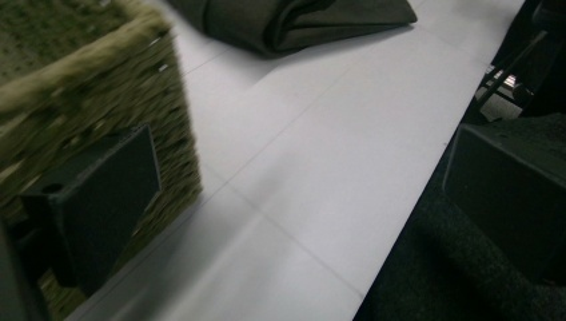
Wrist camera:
Which is the more faraway one, the spot at pixel 78,22 or the spot at pixel 107,42?
=> The spot at pixel 78,22
Order the spot at pixel 282,242 and the spot at pixel 398,161 by distance to the camera: which is closest?
=> The spot at pixel 282,242
Say the depth of the spot at pixel 208,183. A rough figure will do.
=> 0.19 metres
closer to camera: the spot at pixel 192,169 or the spot at pixel 319,186?
=> The spot at pixel 192,169
Please give distance of the spot at pixel 398,161 from the spot at pixel 208,183. A rough figure will do.
=> 0.14 metres
